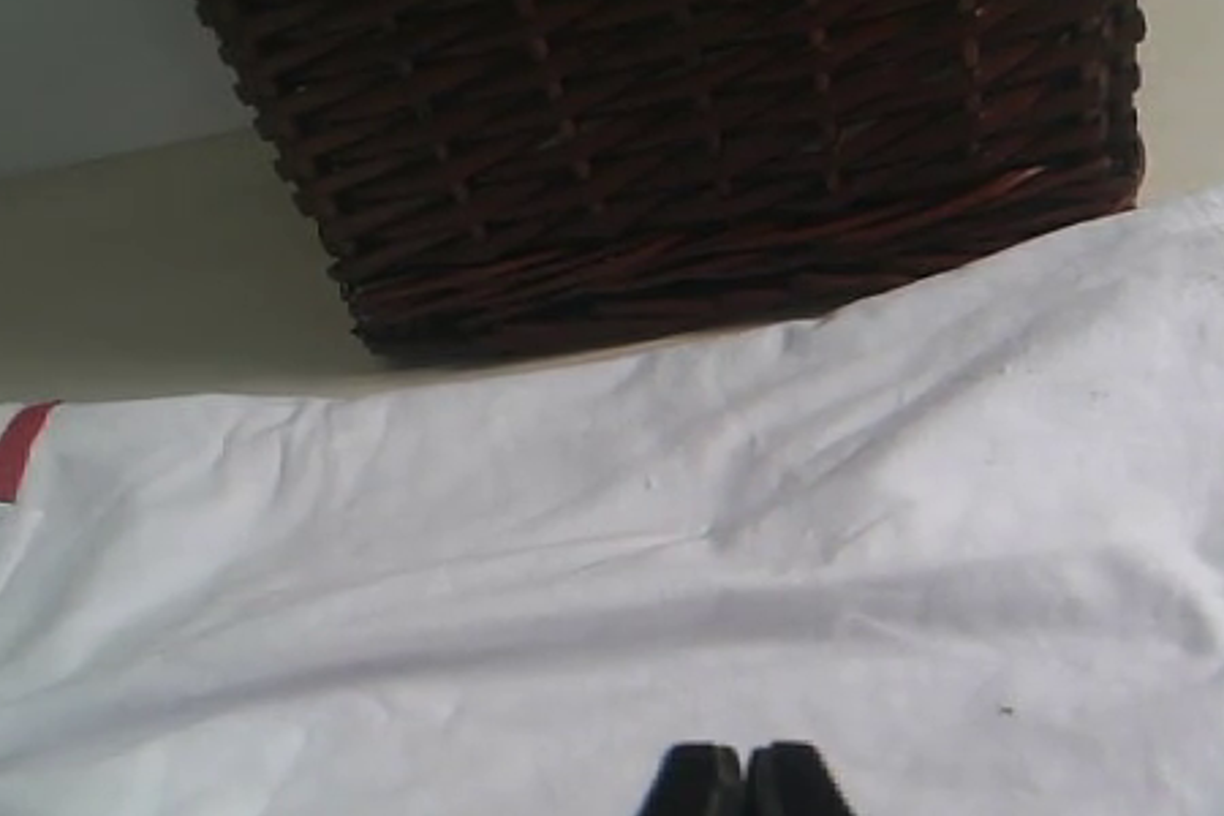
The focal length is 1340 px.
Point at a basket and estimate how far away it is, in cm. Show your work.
Pixel: (689, 91)
Edges: (257, 116), (1135, 116)
Span in pixels = 1135 - 257 = 878 px
Physical span ≈ 27.8 cm
Depth = focal length · physical span / span in pixels = 1340 · 27.8 / 878 = 42.4 cm
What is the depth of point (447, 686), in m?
0.352
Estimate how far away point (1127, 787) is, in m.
0.294
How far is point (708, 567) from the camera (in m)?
0.370
